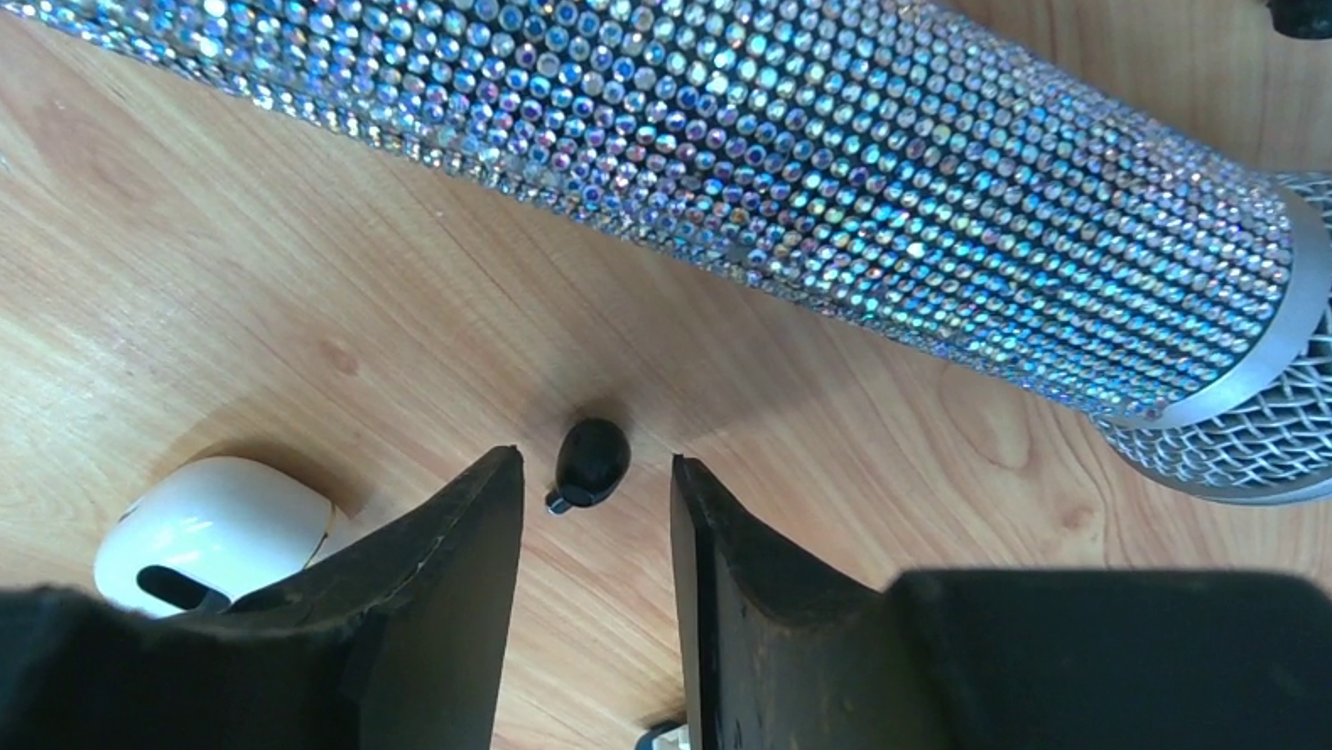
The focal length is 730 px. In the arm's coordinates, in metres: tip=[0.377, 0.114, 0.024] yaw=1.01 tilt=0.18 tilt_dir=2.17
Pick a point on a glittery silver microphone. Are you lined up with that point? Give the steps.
Glittery silver microphone: at (790, 129)
Spot straight below the gripper: (593, 467)
Error right in the picture ≈ 0.023 m
Error up in the picture ≈ 0.083 m
Picture right, in the arm's axes = (cos(yaw), sin(yaw)) = (cos(1.01), sin(1.01)) = (0.532, 0.847)
Picture up, in the arm's axes = (-sin(yaw), cos(yaw)) = (-0.847, 0.532)
Move = error right × picture right + error up × picture up = 0.023 × (0.532, 0.847) + 0.083 × (-0.847, 0.532) = (-0.058, 0.064) m
Target = tip + move = (0.377, 0.114) + (-0.058, 0.064) = (0.319, 0.178) m
Distance to move = √((-0.058)² + 0.064²) = 0.086 m
Lined up (within 0.02 m)? 0.086 ≥ 0.02, so no
